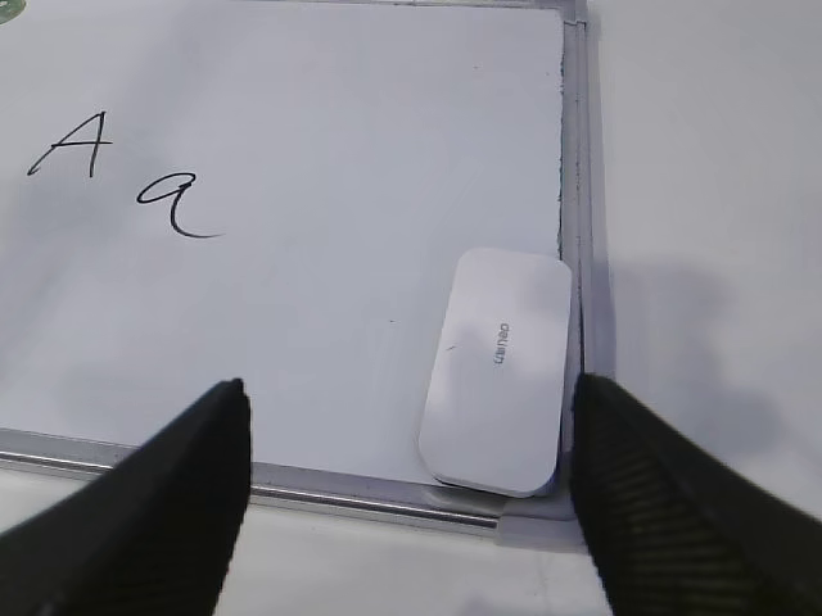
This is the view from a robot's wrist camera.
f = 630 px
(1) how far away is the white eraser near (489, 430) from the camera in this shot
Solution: The estimated depth of the white eraser near (489, 430) from the camera is 0.29m.
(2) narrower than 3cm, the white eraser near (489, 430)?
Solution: no
